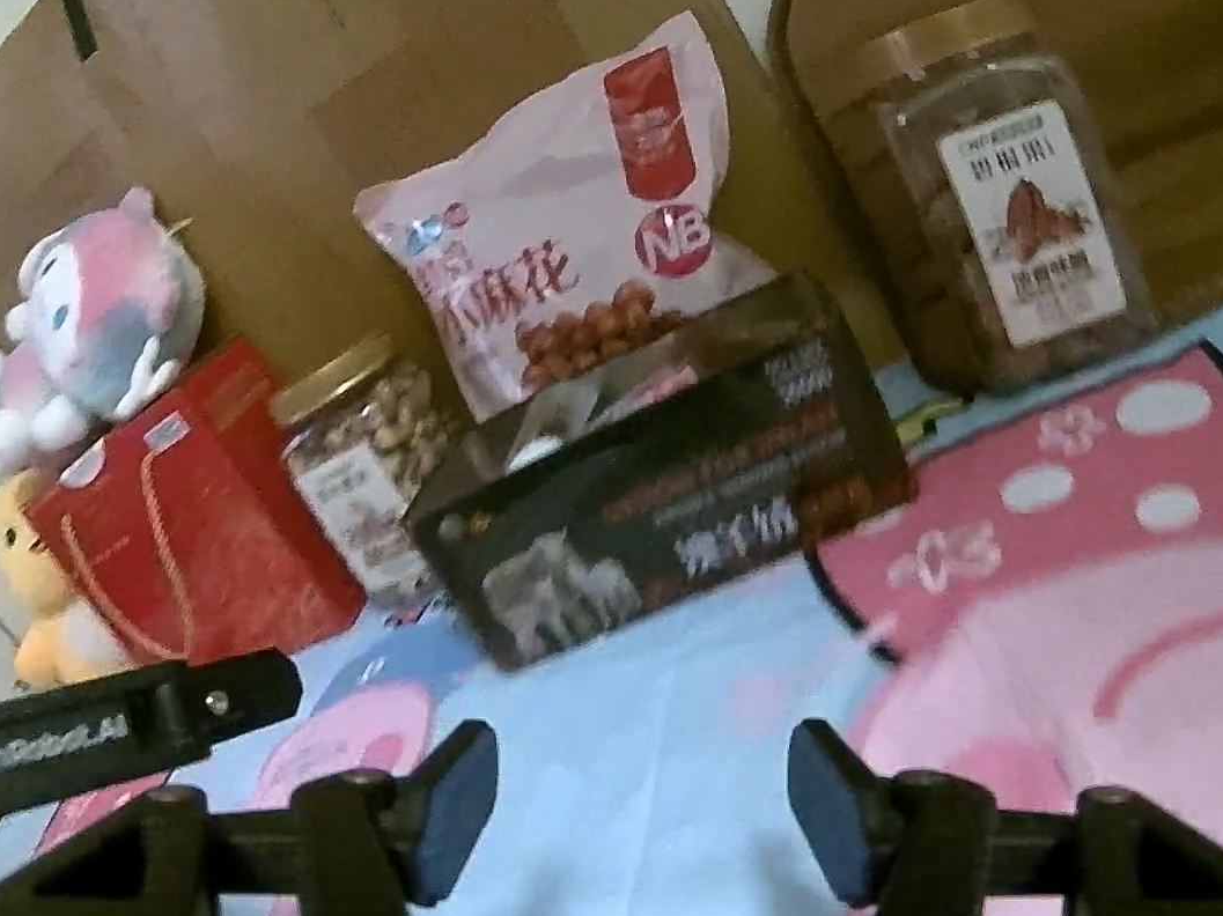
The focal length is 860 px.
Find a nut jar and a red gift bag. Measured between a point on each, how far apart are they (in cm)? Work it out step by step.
Nut jar: at (362, 426), depth ≈ 46.8 cm
Red gift bag: at (183, 530), depth ≈ 49.9 cm
Difference across the image ≈ 14.9 cm
Depth difference = 49.9 - 46.8 = 3.1 cm
Distance = √(difference across the image² + depth difference²) = √(14.9² + 3.1²) = 15.2 cm
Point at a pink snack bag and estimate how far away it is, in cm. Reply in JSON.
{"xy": [555, 248], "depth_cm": 45.0}
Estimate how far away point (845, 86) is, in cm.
43.0
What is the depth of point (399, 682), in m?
0.424
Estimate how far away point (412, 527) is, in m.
0.348
